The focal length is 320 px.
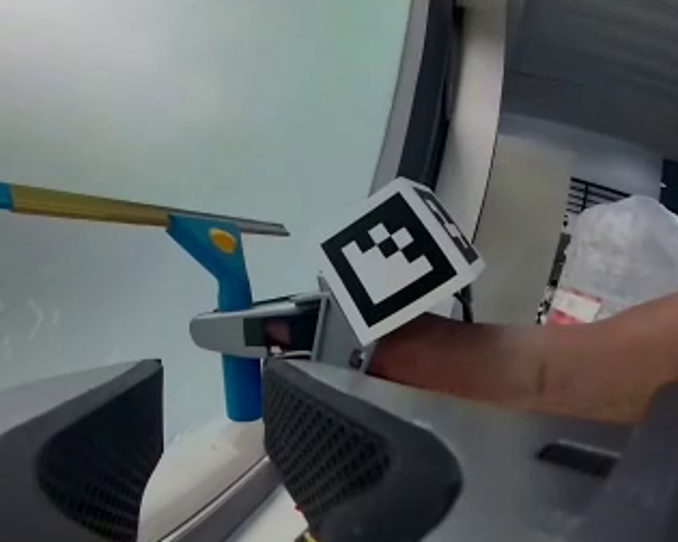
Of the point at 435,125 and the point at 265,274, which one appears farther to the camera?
the point at 435,125

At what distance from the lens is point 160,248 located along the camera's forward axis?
23.6 centimetres

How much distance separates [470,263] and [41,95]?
9.70 inches

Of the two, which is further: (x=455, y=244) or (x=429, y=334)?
(x=429, y=334)

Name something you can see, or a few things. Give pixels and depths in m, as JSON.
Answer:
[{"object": "squeegee", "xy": [222, 284], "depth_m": 0.247}]

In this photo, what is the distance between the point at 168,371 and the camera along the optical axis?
1.034 feet

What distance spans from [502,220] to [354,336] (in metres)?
1.751

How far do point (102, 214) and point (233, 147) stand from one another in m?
0.155

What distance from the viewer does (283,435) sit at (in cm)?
9.8

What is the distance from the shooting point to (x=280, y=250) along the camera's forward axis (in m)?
0.466

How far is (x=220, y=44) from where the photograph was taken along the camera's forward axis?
21.3 centimetres

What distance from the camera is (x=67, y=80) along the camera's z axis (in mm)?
113

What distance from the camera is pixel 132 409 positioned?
2.86 inches

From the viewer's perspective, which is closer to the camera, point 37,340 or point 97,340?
point 37,340

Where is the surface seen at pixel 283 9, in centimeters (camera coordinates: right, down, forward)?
(-3.8, -27.0, 27.3)

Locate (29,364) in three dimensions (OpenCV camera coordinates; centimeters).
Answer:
(-19.7, 7.7, 15.3)

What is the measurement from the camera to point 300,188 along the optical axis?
0.450 m

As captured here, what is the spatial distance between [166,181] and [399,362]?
20.4 cm
